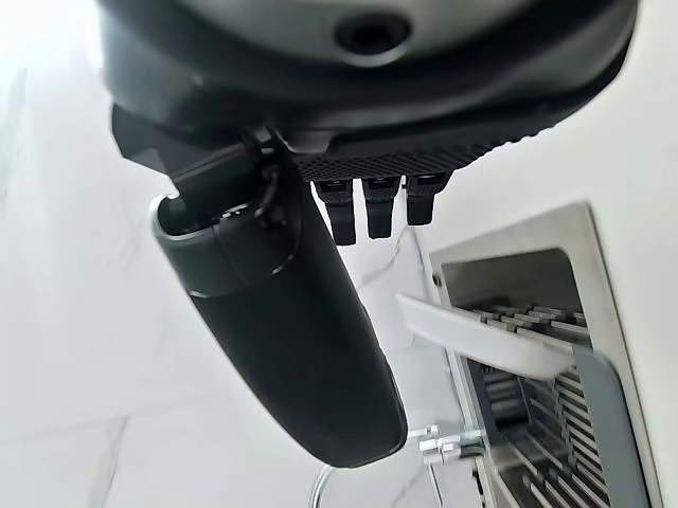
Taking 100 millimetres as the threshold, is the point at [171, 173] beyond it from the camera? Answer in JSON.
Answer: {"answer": false}
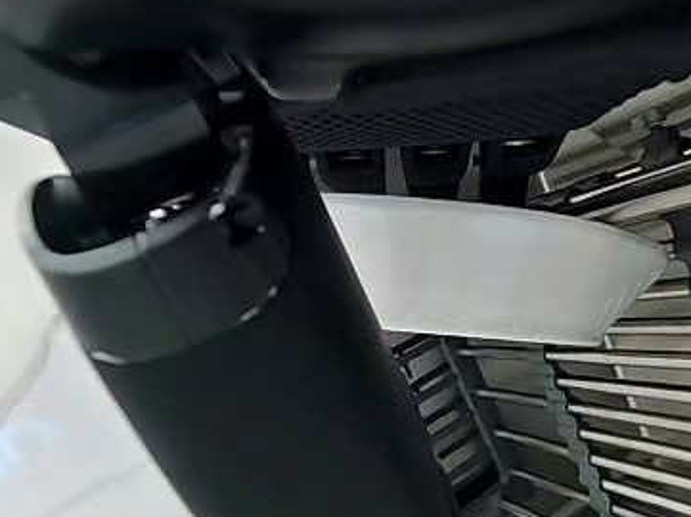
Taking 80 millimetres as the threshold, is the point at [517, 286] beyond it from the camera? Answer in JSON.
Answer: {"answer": true}
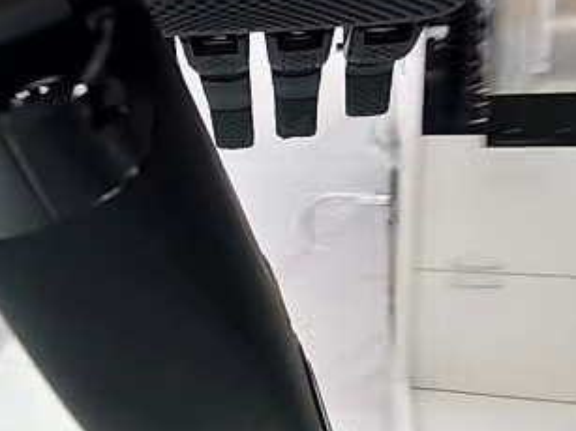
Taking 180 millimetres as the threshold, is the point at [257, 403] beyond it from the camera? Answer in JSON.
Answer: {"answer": false}
